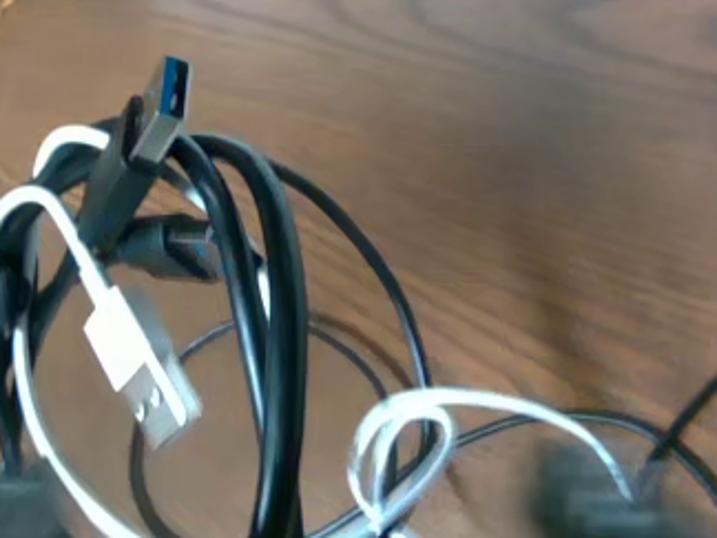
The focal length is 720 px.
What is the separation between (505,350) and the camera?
0.38 metres

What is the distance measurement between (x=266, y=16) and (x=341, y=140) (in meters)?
0.17

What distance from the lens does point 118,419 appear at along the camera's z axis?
0.47m

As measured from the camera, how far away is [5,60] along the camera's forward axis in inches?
31.01

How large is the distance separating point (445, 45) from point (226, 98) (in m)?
0.18

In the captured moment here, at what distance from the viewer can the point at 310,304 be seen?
1.445ft

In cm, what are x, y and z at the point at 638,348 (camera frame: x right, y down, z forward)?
(12.8, 3.7, 34.9)

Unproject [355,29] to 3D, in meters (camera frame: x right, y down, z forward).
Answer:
(-0.003, -0.179, 0.538)

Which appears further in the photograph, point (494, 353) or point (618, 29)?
point (618, 29)

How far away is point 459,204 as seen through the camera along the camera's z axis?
427mm

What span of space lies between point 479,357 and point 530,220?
0.08 meters

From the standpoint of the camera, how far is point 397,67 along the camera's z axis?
500 millimetres

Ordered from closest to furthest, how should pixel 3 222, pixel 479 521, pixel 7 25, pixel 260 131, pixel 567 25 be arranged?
pixel 3 222 < pixel 479 521 < pixel 567 25 < pixel 260 131 < pixel 7 25

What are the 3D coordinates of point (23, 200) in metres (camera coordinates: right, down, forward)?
(-0.076, -0.015, 0.154)

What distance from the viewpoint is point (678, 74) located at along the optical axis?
1.330ft

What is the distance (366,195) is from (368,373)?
0.391 ft

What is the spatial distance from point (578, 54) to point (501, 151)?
2.96 inches

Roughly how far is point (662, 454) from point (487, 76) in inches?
9.78

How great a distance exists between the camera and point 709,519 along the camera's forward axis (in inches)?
12.06

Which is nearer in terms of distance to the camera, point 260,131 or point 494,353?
point 494,353

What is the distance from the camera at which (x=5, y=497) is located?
8.1 centimetres

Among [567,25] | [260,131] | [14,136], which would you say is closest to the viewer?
[567,25]

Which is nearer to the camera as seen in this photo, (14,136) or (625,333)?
(625,333)
